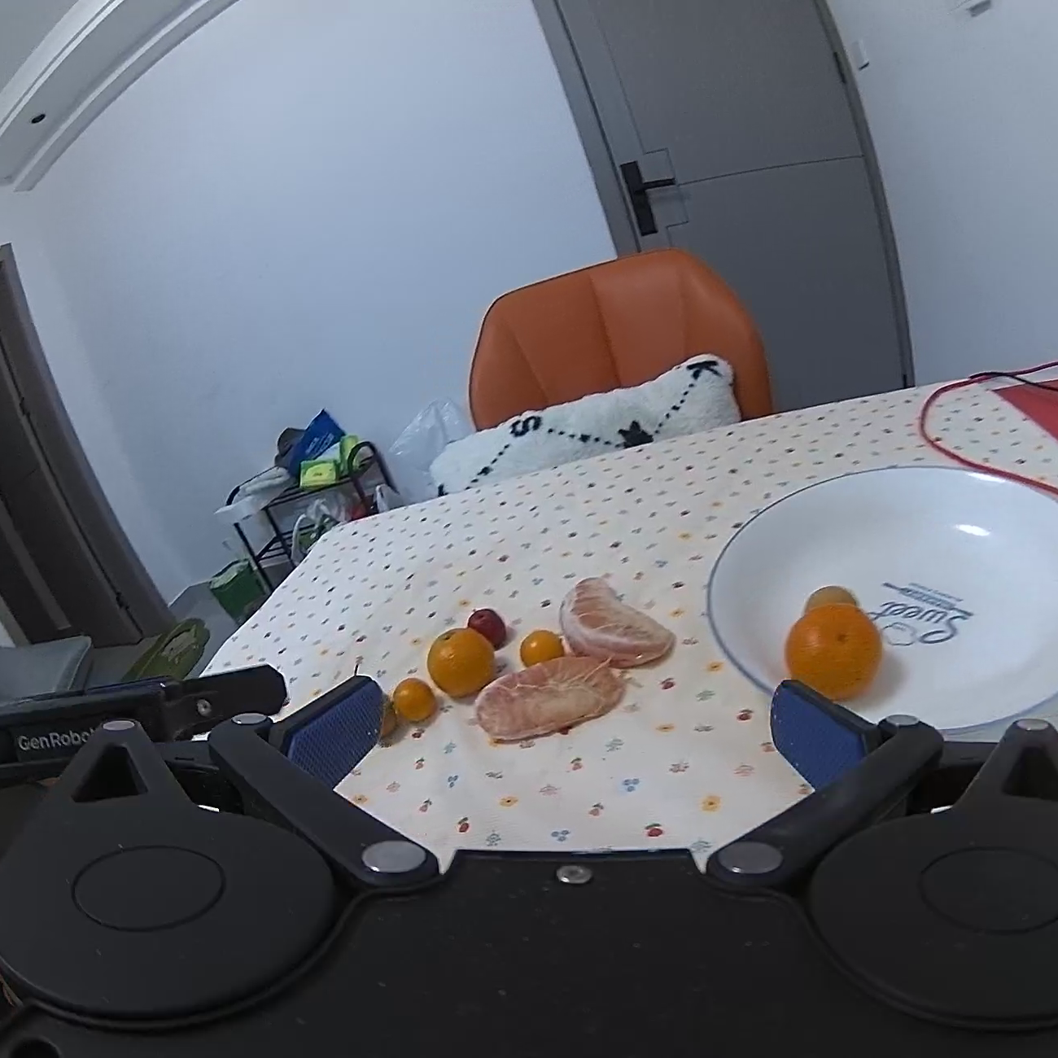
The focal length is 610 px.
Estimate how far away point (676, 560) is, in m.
0.401
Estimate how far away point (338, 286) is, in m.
1.867
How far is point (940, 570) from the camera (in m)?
0.293
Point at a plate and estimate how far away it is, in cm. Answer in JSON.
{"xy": [988, 592], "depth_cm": 26.5}
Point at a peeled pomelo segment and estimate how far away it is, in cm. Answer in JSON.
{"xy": [549, 696], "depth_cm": 30.0}
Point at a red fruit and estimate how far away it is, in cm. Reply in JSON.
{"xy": [486, 622], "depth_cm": 37.3}
